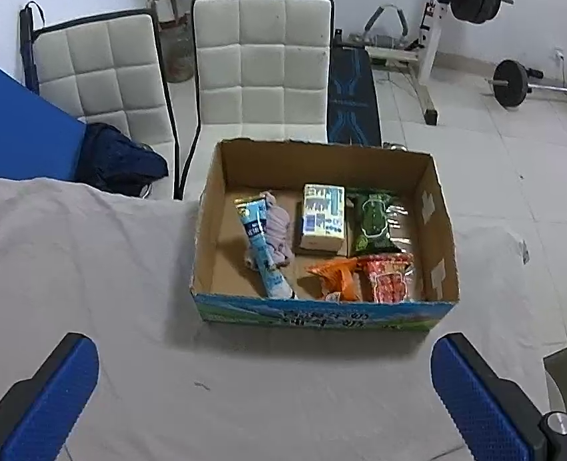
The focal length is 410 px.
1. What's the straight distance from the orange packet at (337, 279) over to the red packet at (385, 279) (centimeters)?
7.0 cm
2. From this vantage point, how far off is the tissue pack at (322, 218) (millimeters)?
581 mm
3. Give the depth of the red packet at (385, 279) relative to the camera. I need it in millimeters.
541 mm
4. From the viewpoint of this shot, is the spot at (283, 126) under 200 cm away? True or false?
True
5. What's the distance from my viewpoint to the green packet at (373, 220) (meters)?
0.577 m
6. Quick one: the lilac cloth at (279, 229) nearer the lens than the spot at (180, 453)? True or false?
False
